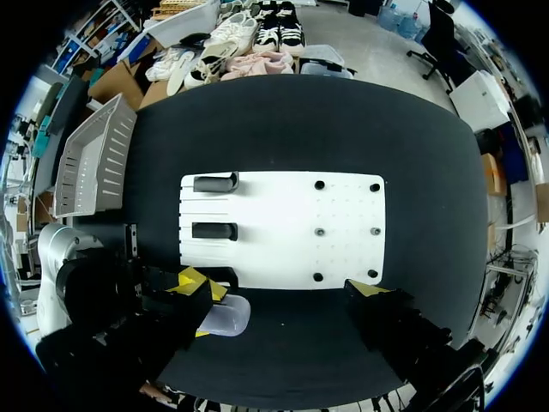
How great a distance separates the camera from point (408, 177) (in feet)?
0.77

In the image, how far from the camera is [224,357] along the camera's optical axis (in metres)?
0.24

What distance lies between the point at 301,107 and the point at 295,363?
1.399ft

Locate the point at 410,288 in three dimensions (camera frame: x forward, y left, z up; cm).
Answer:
(22.7, -22.3, -12.4)

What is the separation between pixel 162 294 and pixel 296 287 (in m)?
0.19

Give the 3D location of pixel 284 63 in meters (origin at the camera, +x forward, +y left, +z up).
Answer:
(0.415, -0.019, 0.469)

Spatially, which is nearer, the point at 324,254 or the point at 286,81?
the point at 324,254

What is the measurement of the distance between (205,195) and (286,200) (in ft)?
0.37

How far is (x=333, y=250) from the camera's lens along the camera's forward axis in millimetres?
229

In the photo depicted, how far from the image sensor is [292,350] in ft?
0.78

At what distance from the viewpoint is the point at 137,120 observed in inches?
10.54

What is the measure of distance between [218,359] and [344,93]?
1.716 ft

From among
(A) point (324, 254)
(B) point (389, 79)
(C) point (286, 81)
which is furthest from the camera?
(B) point (389, 79)

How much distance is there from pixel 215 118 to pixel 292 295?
0.30m

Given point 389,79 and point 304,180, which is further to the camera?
point 389,79

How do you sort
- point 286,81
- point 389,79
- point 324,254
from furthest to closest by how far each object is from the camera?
1. point 389,79
2. point 286,81
3. point 324,254

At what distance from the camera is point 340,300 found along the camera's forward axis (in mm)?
234

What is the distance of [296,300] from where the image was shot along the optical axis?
0.780 ft

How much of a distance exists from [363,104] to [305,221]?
0.23m

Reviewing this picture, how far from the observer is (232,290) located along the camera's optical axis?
0.792 ft

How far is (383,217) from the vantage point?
22.6cm

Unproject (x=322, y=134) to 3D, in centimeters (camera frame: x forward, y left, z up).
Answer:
(24.3, -6.5, 12.0)
